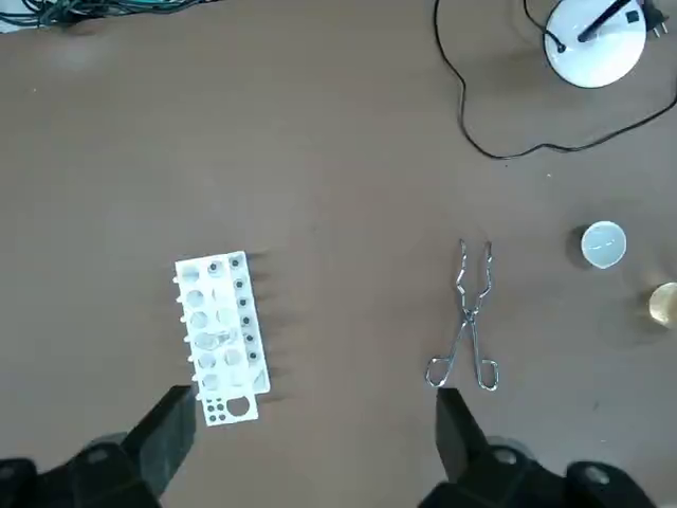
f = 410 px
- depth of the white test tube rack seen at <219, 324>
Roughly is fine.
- Approx. 54 cm
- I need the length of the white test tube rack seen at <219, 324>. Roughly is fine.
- Approx. 22 cm
